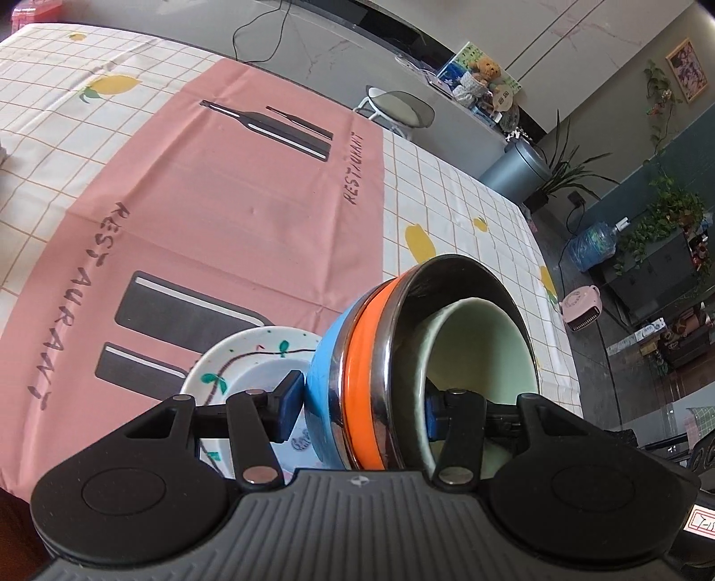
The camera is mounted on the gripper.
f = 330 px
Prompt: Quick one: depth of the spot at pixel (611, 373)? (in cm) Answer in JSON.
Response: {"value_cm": 160.4}

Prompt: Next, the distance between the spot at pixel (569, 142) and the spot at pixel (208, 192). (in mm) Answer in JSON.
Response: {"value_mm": 2038}

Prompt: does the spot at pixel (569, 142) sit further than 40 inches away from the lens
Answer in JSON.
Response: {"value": true}

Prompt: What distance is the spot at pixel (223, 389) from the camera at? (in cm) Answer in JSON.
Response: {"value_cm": 17.7}

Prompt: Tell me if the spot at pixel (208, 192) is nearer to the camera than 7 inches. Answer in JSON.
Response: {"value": false}

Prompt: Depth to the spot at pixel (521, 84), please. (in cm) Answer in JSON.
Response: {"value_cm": 128.8}

